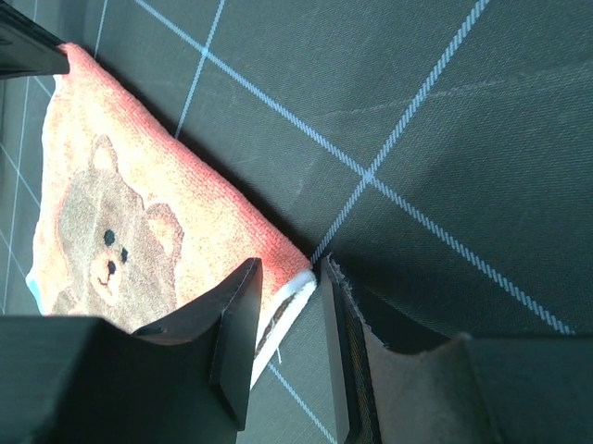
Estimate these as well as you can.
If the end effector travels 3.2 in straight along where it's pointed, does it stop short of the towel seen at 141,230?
No.
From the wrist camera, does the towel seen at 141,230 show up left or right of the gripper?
Left.
